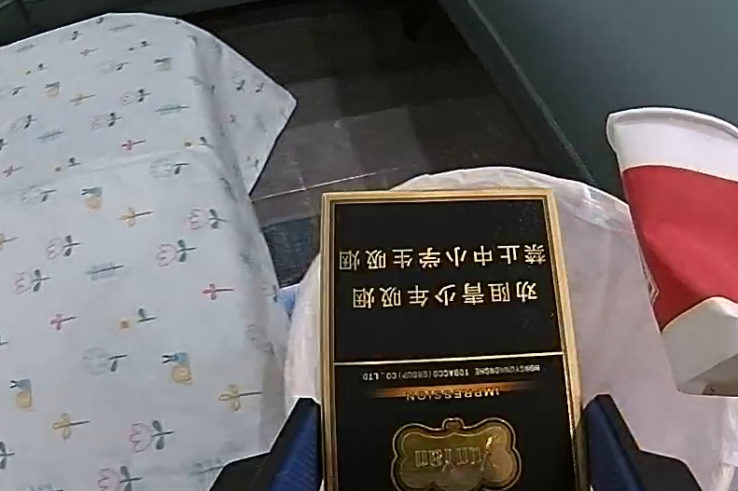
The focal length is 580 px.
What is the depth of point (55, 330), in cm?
26.5
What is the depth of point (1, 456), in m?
0.22
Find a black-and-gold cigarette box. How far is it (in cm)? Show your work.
Location: (454, 397)
Opposite edges: (323, 405), (580, 382)
Size in the image = √((580 - 323)² + (405 - 382)²) = 258 px
True size ≈ 5.5 cm
Distance from the camera = focal length × true size / size in the image = 580 × 5.5 / 258 = 12.4 cm
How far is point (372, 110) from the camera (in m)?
1.02
